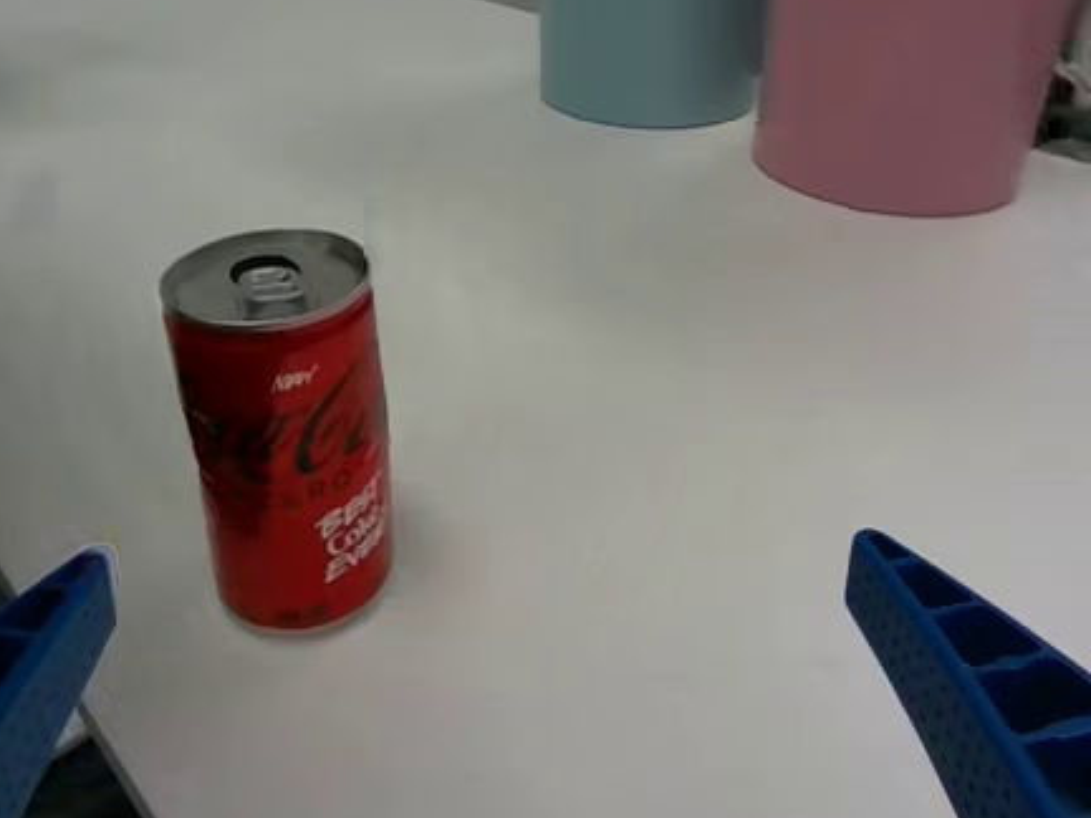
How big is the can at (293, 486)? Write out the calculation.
Actual size ≈ 10.9 cm
Edge pixels: (258, 234), (314, 628)
Size in the image = √((314 − 258)² + (628 − 234)²) = 398 px
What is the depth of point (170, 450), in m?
0.349
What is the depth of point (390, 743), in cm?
24.6
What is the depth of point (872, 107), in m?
0.503
